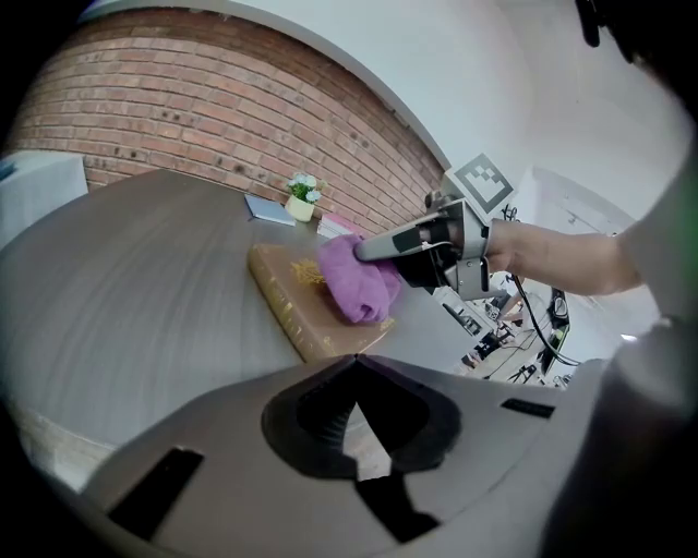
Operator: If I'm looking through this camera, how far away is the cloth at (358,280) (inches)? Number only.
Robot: 6.9
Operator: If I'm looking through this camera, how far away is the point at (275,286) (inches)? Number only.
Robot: 7.8
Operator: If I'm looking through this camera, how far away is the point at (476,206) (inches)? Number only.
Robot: 5.1
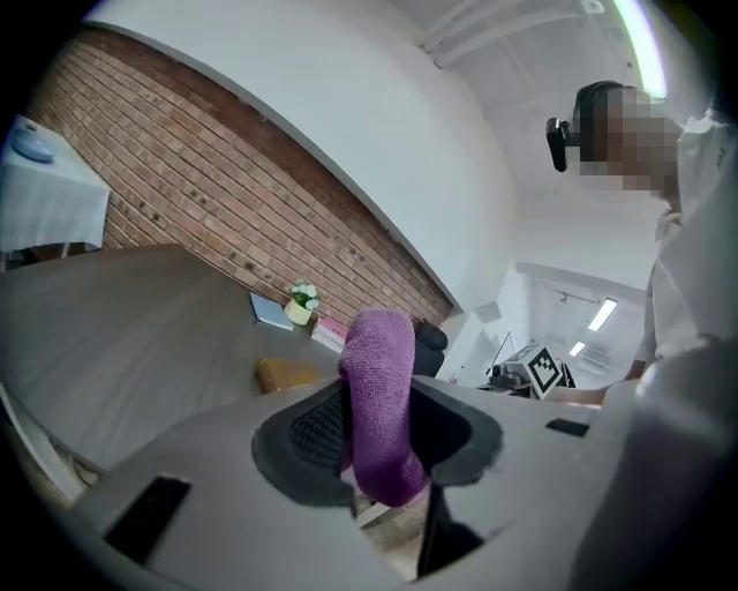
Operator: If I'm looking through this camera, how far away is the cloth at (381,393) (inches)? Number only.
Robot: 3.3
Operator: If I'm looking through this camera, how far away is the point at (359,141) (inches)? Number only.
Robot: 26.0
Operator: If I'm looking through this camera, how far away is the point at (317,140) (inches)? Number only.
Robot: 22.7
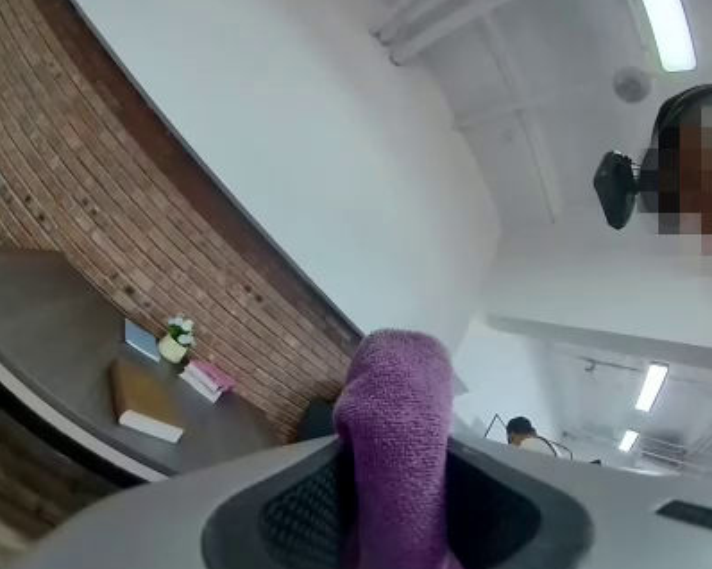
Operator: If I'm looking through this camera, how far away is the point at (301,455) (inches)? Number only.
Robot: 3.3
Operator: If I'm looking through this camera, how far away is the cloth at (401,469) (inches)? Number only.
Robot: 3.1
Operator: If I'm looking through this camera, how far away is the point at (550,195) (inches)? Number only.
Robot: 71.3
